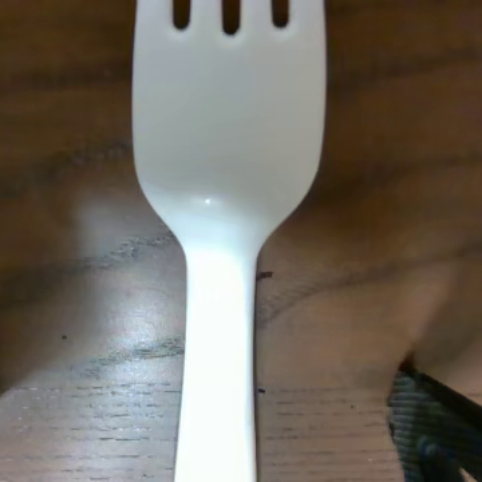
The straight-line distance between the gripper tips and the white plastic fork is 6.7 cm.
